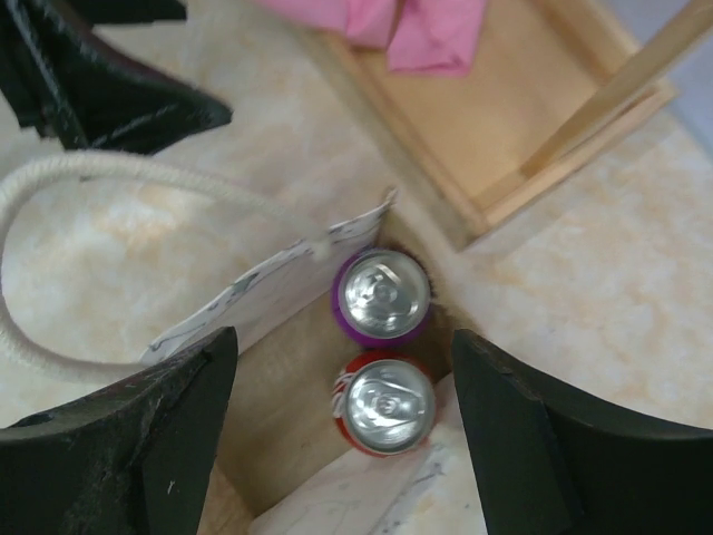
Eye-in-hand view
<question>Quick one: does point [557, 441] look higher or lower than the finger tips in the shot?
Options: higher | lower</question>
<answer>lower</answer>
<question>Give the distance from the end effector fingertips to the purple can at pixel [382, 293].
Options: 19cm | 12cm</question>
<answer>12cm</answer>
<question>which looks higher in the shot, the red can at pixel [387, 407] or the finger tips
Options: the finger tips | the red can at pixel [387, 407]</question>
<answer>the finger tips</answer>
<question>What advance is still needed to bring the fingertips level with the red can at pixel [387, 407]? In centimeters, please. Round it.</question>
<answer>2cm.</answer>
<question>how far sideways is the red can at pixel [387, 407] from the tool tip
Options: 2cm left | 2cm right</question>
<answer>2cm right</answer>
